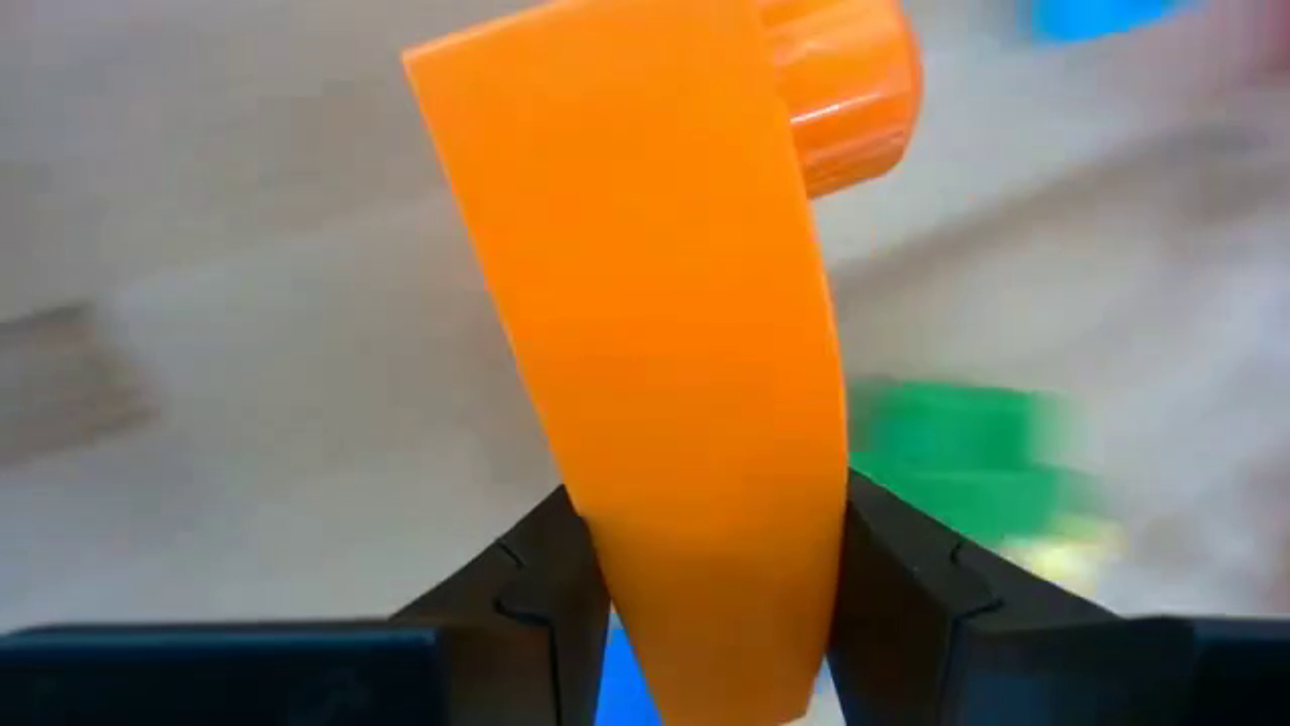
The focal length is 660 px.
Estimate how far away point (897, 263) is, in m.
0.172
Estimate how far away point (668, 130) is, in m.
0.066
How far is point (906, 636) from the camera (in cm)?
6.8
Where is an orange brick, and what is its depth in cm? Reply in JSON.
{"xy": [666, 303], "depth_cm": 7.1}
